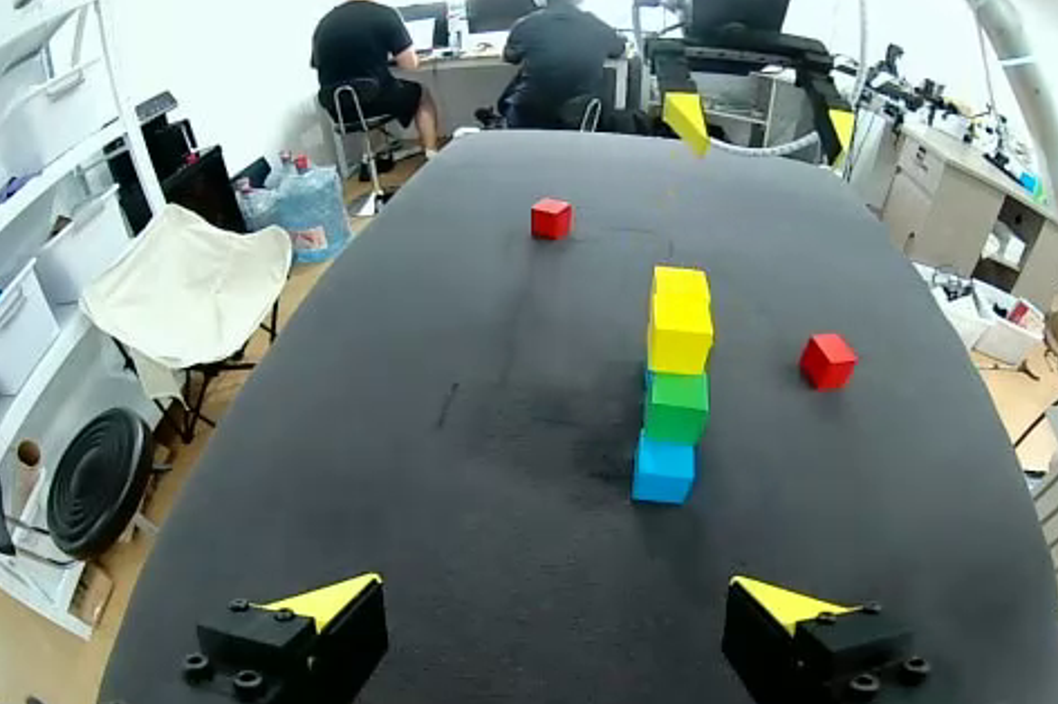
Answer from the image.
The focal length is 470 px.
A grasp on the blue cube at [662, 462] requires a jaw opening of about 3.2 cm.
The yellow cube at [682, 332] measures 3.3 cm across.
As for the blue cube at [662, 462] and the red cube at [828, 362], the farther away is the red cube.
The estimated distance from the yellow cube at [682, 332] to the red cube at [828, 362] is 15.1 cm.
